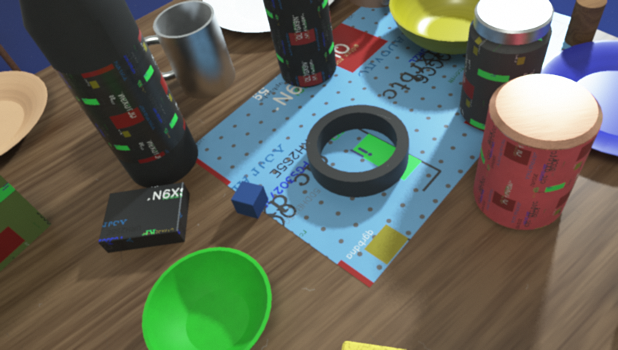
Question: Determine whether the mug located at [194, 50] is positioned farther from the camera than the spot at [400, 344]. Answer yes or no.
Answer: Yes

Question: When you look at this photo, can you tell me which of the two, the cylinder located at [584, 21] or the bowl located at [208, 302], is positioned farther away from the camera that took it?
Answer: The cylinder

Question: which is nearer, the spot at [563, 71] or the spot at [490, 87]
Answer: The spot at [490, 87]

